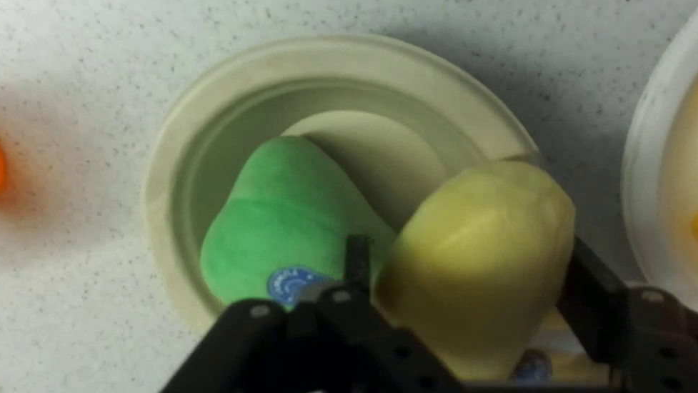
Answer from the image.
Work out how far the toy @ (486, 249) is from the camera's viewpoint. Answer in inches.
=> 5.5
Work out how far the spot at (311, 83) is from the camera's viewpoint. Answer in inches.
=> 6.8
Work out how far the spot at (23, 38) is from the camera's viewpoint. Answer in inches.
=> 8.9
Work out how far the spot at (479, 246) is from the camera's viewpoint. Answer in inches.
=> 5.5
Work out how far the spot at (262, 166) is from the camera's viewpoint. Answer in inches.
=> 7.3
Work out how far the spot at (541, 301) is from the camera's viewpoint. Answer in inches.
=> 5.7
